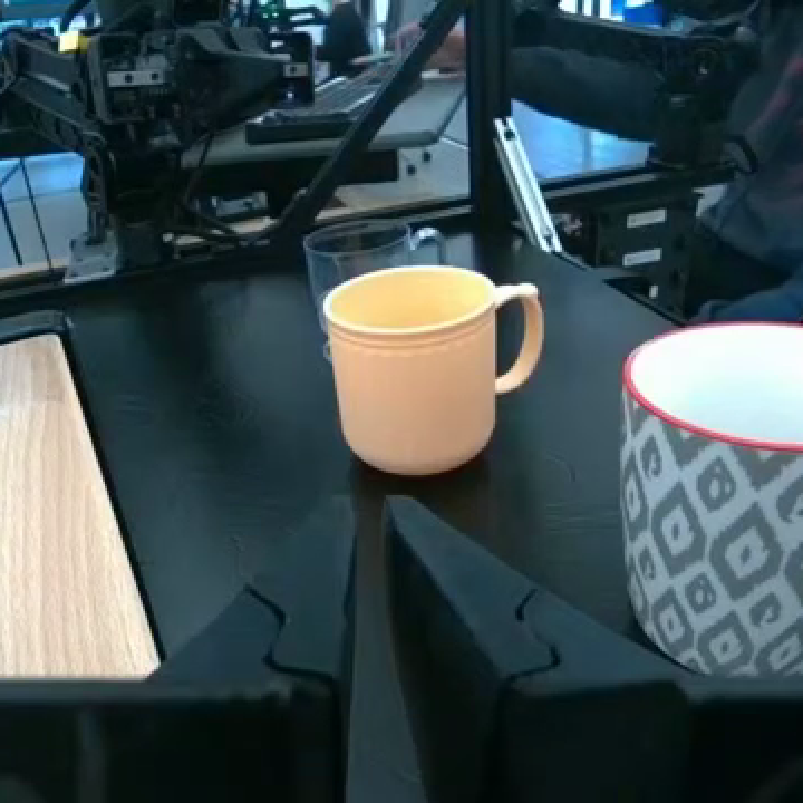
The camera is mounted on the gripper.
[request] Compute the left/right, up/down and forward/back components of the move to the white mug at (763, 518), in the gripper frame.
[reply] Right: 12.6cm / down: 4.7cm / forward: 9.1cm.
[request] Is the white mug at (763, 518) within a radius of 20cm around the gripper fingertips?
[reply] Yes.
